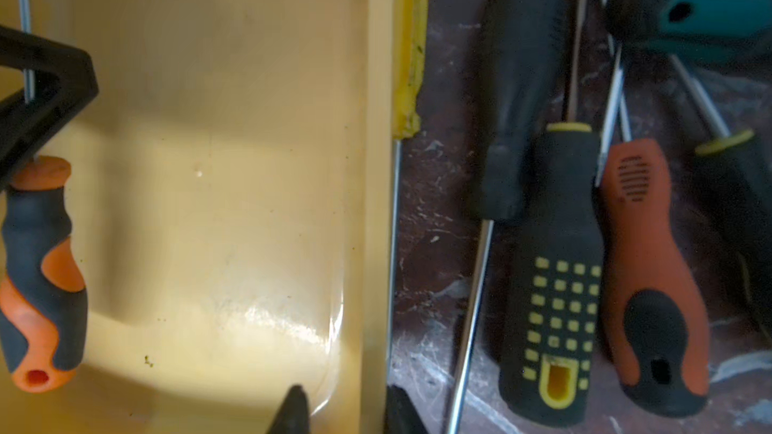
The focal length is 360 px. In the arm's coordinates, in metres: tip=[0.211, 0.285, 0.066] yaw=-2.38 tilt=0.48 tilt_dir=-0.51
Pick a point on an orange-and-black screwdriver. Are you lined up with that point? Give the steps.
Orange-and-black screwdriver: at (41, 297)
Where the gripper would land: (363, 331)
Gap right in the image ≈ -0.106 m
Gap up in the image ≈ 0.019 m
Image right, in the arm's axes = (cos(yaw), sin(yaw)) = (cos(-2.38), sin(-2.38)) = (-0.724, -0.690)
Image up, in the arm's axes = (-sin(yaw), cos(yaw)) = (0.690, -0.724)
Move = gap right · image right + gap up · image up = -0.106 · (-0.724, -0.690) + 0.019 · (0.690, -0.724) = (0.090, 0.059) m
Target = tip + move = (0.211, 0.285) + (0.090, 0.059) = (0.301, 0.344) m
Length of the move = √(0.090² + 0.059²) = 0.108 m
Lined up (within 0.02 m)? 0.108 ≥ 0.02, so no
